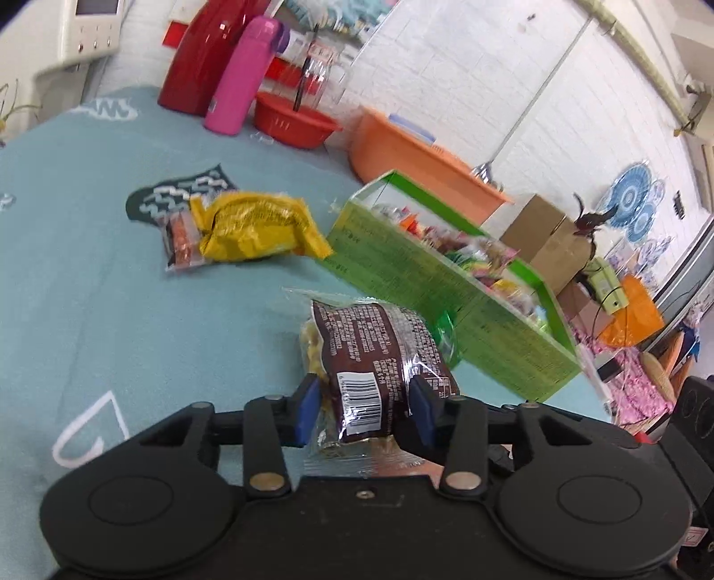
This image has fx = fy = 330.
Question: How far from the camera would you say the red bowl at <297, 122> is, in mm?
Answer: 470 millimetres.

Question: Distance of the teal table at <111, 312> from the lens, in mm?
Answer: 148 millimetres.

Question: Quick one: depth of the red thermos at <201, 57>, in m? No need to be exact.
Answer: 0.37 metres.

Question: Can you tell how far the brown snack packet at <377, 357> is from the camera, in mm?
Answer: 151 millimetres.

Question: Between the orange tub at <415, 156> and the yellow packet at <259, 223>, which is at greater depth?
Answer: The orange tub.

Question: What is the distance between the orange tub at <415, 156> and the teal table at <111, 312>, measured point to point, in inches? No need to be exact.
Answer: 18 inches.

